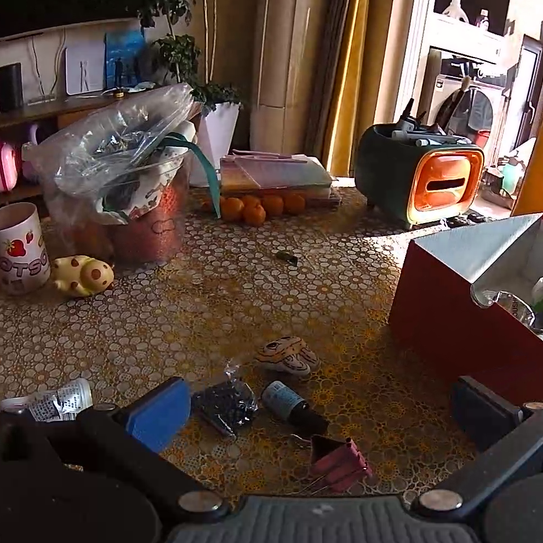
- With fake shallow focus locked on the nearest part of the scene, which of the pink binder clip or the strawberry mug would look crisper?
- the pink binder clip
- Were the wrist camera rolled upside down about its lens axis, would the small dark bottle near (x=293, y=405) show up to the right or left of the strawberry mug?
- left
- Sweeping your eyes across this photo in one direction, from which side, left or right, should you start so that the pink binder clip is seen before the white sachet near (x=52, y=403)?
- right
